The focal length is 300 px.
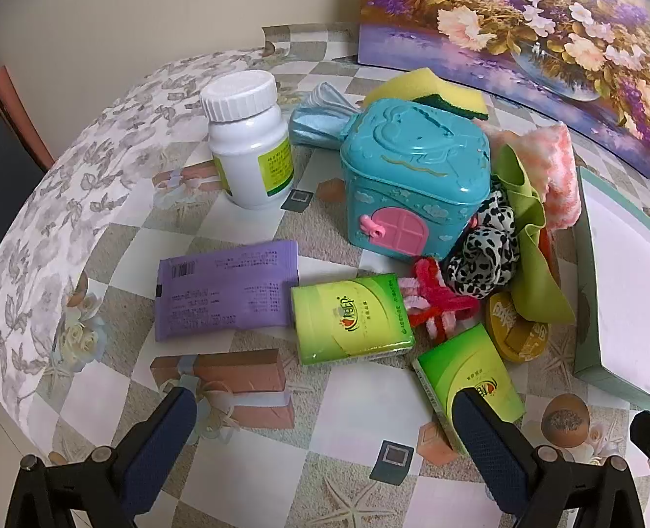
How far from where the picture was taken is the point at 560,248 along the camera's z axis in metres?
0.183

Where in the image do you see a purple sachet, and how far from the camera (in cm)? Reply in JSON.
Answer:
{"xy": [226, 290], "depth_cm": 18.1}

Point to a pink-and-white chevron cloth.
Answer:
(552, 162)

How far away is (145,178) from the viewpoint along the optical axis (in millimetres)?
240

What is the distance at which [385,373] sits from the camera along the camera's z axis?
14.5 cm

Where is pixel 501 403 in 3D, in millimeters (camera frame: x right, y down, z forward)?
(97, 73, 130)

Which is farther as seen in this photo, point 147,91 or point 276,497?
point 147,91

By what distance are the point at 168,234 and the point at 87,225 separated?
0.355 feet

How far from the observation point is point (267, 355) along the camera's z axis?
0.152 m

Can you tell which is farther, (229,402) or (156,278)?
(156,278)

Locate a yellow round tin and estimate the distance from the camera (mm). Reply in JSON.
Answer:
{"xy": [517, 332], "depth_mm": 152}

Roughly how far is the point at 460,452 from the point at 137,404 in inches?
7.16

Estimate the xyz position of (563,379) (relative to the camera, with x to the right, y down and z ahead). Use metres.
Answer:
(0.149, 0.066, 0.133)

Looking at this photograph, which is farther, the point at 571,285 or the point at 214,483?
the point at 571,285

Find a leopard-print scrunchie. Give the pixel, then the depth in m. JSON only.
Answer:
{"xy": [483, 256], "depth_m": 0.154}

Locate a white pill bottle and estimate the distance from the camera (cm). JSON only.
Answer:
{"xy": [248, 138], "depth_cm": 17.8}

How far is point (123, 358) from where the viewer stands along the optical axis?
0.494 ft

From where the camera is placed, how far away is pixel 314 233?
20.2 centimetres

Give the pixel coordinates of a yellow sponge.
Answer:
(422, 87)

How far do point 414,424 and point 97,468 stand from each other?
137 millimetres

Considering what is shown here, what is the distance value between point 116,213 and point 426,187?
0.811 ft

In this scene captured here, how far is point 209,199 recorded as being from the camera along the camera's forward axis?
222 mm

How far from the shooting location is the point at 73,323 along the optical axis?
0.538 ft
